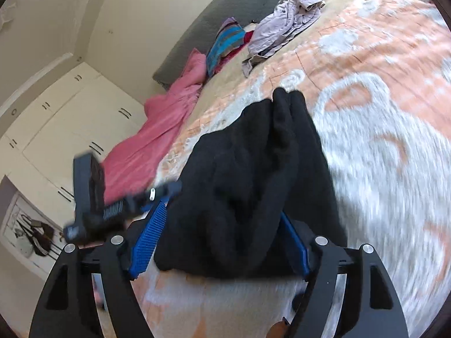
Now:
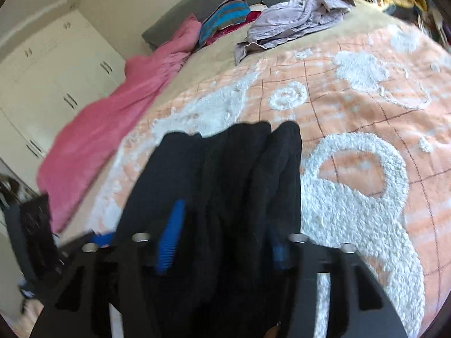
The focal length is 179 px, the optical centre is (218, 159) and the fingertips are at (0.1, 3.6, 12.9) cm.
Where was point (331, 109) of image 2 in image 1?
[322, 74]
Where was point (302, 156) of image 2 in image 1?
[310, 107]
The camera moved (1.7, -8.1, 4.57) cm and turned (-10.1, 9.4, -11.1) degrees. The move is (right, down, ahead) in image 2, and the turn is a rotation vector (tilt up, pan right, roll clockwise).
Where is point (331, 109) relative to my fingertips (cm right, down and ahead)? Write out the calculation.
Same point in image 1: (322, 74)
Lens distortion: too large to triangulate
Depth by eye ≈ 17.6 cm
Right of the camera ≈ 13.5 cm
Down from the camera ≈ -6.0 cm
Offset = (right, down, depth) - fingertips = (13.5, -6.0, 17.6) - (0.1, 3.6, 12.9) = (13.4, -9.6, 4.7) cm
Is that point where the fingertips would close? no
